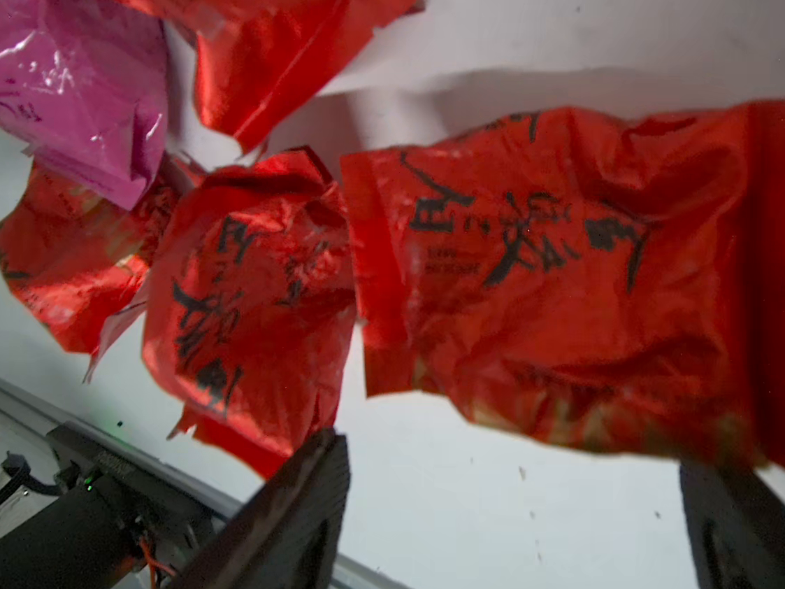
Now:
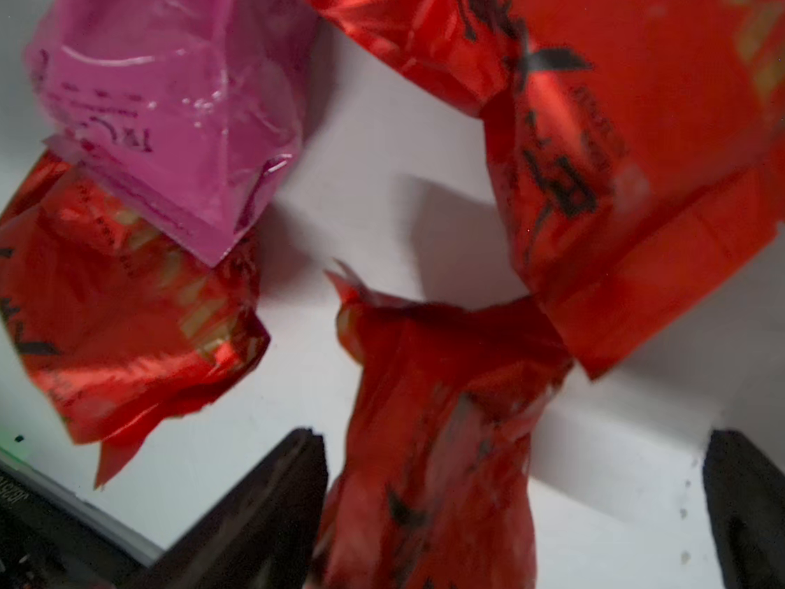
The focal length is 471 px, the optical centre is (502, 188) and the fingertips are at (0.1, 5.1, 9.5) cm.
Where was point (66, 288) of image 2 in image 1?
[38, 240]
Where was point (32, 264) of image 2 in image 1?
[16, 228]
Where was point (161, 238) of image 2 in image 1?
[100, 201]
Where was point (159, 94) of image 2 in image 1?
[24, 75]
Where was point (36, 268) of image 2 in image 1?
[19, 230]
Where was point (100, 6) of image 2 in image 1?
out of view
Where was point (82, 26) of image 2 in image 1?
out of view
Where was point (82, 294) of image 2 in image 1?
[48, 242]
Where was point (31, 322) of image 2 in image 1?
[12, 260]
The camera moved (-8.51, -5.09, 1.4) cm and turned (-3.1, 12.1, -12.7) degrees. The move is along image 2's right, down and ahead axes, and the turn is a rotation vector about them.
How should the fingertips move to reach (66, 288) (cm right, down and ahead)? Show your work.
Same point in image 1: (38, 240)
Lens distortion: small
Without the rotation = (38, 240) rotated by (3.1, -12.1, 12.7) degrees = (-212, 79)
Disparity in x = -212 - 66 = -278 px
Pixels from centre = -212 - 502 = -714 px
Depth = (focal length * move right - pixels from centre * move ahead) / disparity = (471 * (-8.51) - (-714) * 1.4) / (-278) = (-4008.21 - (-999.6)) / (-278) = -3008.61 / (-278) = 10.8 cm
Right of the camera ~ -10.1 cm
Down from the camera ~ 2.1 cm
Offset = (right, down, depth) - fingertips = (-10.1, 2.1, 10.8) - (0.1, 5.1, 9.5) = (-10.2, -3.0, 1.3) cm
Would closing now pinch that exact spot? no
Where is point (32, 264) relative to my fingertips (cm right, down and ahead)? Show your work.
Same point in image 1: (16, 228)
Lens distortion: small
Without the rotation = (16, 228) rotated by (3.1, -12.1, 12.7) degrees = (-246, 56)
Disparity in x = -246 - 32 = -278 px
Pixels from centre = -246 - 502 = -748 px
Depth = (focal length * move right - pixels from centre * move ahead) / disparity = (471 * (-8.51) - (-748) * 1.4) / (-278) = (-4008.21 - (-1047.2)) / (-278) = -2961.01 / (-278) = 10.7 cm
Right of the camera = (x - centre x) * depth / focal length = (32 - 502) * 10.7 / 471 = -10.7 cm
Down from the camera = (y - centre y) * depth / focal length = (264 - 188) * 10.7 / 471 = 1.7 cm
Offset = (right, down, depth) - fingertips = (-10.7, 1.7, 10.7) - (0.1, 5.1, 9.5) = (-10.8, -3.4, 1.2) cm
Would closing now pinch that exact spot? no
